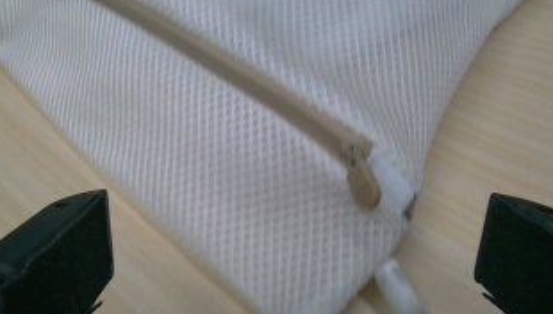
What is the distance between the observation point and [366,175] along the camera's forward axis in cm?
14.3

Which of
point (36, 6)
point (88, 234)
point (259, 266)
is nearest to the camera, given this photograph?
point (88, 234)

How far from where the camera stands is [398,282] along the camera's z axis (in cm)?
14.2

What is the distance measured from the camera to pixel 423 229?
16.6 centimetres

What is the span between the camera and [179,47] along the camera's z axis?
18.4cm

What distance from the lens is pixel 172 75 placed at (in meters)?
0.18

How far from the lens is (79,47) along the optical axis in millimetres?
212

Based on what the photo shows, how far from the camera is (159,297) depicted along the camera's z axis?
146 millimetres

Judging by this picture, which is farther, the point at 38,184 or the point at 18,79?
the point at 18,79

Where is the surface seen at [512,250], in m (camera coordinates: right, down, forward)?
(0.048, 0.019, 0.081)

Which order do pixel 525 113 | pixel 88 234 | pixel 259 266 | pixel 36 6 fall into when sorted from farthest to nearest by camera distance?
pixel 36 6 > pixel 525 113 > pixel 259 266 > pixel 88 234

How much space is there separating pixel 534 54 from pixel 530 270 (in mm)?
208

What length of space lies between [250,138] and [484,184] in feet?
0.35

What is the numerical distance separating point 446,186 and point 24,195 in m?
0.20

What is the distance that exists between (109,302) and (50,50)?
157 millimetres

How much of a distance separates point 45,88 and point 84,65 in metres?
0.03

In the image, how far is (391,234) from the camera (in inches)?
5.77

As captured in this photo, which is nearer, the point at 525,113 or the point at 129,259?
the point at 129,259

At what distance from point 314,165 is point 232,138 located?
0.122ft

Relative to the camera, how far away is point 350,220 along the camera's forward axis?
148mm

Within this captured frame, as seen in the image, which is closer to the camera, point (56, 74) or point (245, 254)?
point (245, 254)

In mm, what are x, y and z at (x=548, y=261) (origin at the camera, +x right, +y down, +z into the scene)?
(50, 19, 73)

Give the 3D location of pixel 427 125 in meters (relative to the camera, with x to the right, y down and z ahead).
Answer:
(0.068, -0.014, 0.180)
